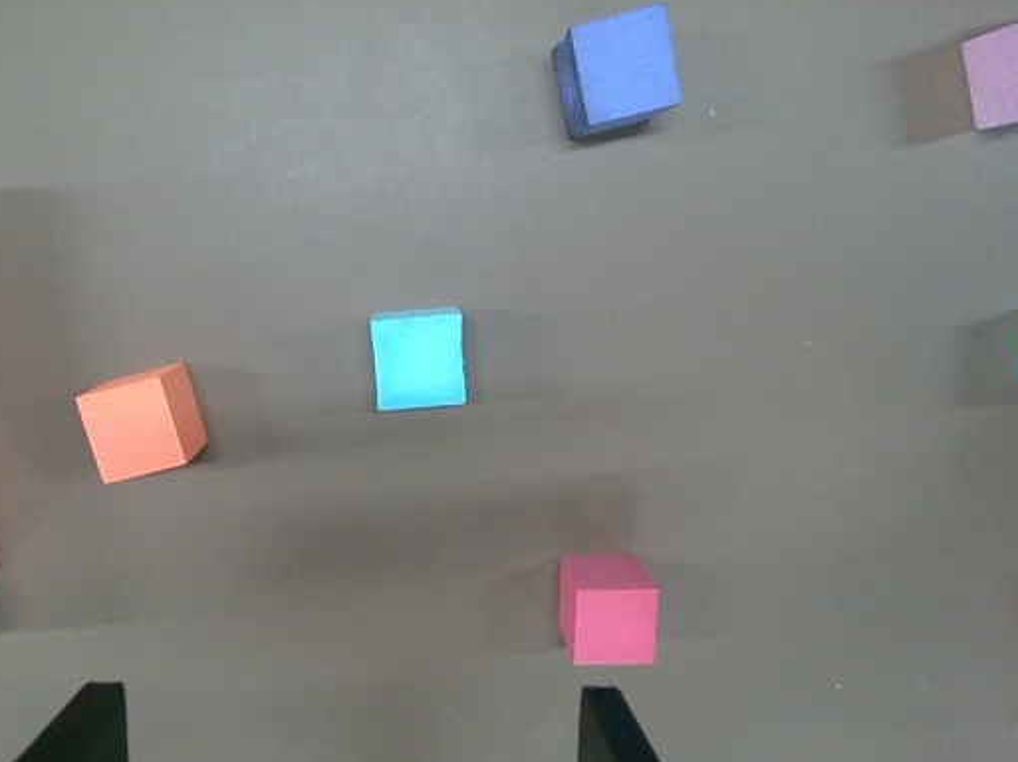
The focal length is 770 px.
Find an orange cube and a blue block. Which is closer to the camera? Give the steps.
Orange cube: at (145, 429), depth ≈ 51.1 cm
Blue block: at (612, 62), depth ≈ 46.3 cm
Depths: 46.3 < 51.1
Closer: blue block
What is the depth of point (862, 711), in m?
0.627
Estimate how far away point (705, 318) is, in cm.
55.6
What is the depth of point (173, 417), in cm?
51.3
